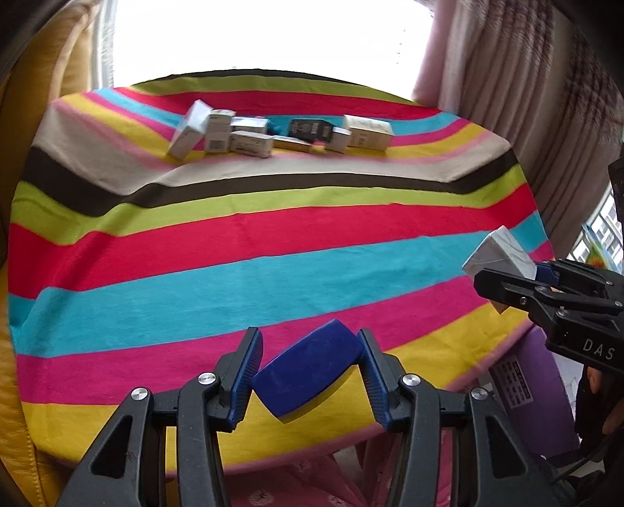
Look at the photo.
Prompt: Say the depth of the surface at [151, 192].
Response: 23.9 cm

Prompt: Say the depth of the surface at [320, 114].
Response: 46.5 cm

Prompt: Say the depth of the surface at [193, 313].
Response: 15.7 cm

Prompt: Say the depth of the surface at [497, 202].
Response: 37.5 cm

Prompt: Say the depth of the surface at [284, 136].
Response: 40.6 cm

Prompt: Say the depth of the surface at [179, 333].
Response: 14.5 cm

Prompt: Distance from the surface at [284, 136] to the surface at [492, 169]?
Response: 45.2 cm

